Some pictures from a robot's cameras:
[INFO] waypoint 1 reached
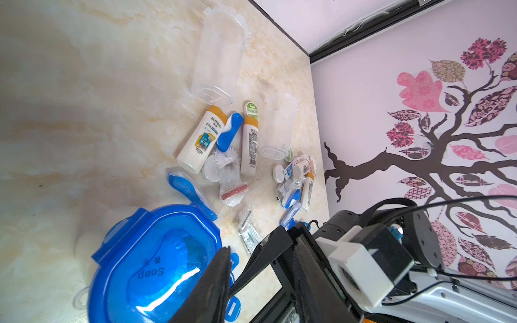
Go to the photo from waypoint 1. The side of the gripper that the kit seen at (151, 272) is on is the left.
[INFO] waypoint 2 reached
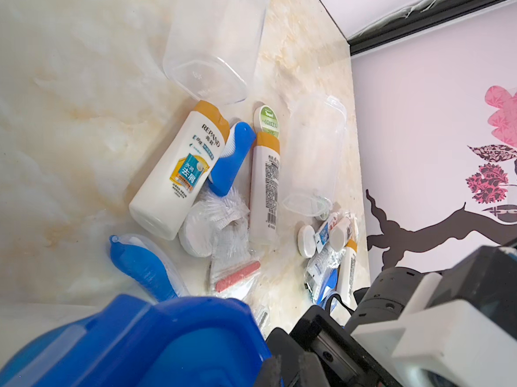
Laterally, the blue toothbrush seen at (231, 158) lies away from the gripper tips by 5.4 centimetres left.
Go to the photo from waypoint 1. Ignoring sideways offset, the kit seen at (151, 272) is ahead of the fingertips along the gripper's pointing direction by 1.2 centimetres.
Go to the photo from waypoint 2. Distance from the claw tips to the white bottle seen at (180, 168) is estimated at 17.3 centimetres.
